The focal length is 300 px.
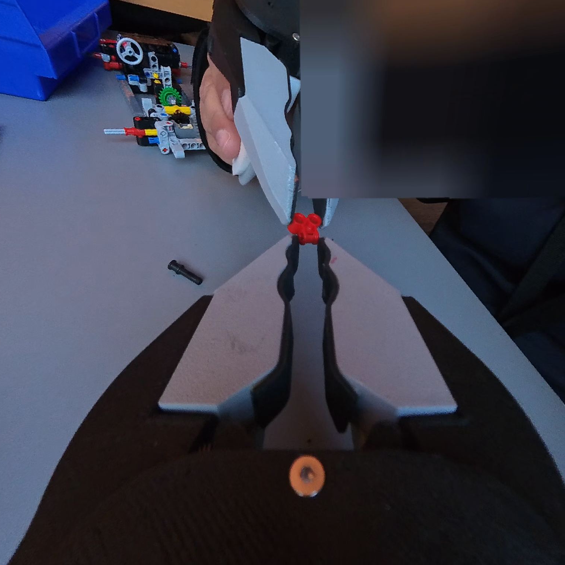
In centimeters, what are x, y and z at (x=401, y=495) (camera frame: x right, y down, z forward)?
(1.9, 3.4, 4.8)

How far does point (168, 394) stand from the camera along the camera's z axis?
71mm

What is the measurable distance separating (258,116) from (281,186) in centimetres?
3.6

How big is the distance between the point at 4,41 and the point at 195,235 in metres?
0.229

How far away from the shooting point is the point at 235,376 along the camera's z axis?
7.3 cm

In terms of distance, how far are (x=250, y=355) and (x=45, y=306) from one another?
0.162 meters

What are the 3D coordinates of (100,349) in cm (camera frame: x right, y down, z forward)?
(-9.6, 3.5, 17.4)

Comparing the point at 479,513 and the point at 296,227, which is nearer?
the point at 479,513

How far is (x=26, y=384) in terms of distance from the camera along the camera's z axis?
158 millimetres

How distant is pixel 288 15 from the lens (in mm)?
168

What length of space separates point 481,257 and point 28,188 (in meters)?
0.376

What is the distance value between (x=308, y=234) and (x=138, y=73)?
33.4 cm

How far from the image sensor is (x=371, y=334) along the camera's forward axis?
80 millimetres

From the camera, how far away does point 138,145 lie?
0.293m

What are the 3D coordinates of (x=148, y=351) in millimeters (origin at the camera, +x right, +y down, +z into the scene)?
(-33, 17, 81)

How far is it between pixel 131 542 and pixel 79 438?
2.6cm

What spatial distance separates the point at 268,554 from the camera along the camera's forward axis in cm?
4.4

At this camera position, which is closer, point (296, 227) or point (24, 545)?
point (24, 545)

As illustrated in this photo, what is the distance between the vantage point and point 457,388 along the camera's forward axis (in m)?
0.066

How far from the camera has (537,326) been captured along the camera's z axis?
215mm
